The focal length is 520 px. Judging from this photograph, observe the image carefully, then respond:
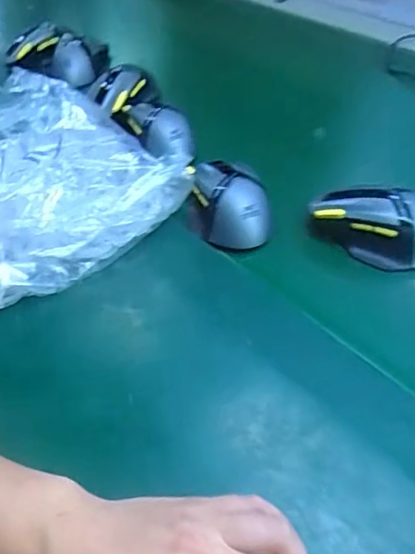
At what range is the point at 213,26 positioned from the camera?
2.745 ft

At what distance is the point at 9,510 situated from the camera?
0.837 ft

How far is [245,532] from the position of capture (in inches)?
9.92

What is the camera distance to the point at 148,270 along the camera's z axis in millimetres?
459

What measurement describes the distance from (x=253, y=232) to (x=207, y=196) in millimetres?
53

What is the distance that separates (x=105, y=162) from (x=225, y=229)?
0.132m

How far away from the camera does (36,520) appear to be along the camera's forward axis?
25.5 cm

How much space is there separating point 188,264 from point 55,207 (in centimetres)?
12.7

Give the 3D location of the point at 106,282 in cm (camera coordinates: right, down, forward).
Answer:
(-8.9, 0.5, 44.8)

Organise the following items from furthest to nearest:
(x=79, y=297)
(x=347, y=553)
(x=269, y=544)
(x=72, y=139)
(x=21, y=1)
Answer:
(x=21, y=1)
(x=72, y=139)
(x=79, y=297)
(x=347, y=553)
(x=269, y=544)

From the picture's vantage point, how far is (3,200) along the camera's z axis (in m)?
0.461

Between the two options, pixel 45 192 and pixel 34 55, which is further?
pixel 34 55

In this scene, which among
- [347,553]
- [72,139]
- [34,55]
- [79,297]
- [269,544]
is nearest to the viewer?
[269,544]

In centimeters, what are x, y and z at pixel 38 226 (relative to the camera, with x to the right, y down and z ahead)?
(-14.5, -4.3, 43.4)

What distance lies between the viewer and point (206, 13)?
85.3 centimetres

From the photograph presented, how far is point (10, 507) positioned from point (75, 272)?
0.222 m

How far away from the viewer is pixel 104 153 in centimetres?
50.4

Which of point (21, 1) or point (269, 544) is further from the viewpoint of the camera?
point (21, 1)

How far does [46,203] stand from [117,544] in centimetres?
30.0

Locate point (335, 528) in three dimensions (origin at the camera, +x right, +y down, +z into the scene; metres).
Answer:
(0.075, 0.147, 0.298)

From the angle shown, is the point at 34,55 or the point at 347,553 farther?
the point at 34,55

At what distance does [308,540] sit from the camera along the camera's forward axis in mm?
292

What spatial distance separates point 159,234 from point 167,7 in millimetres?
663
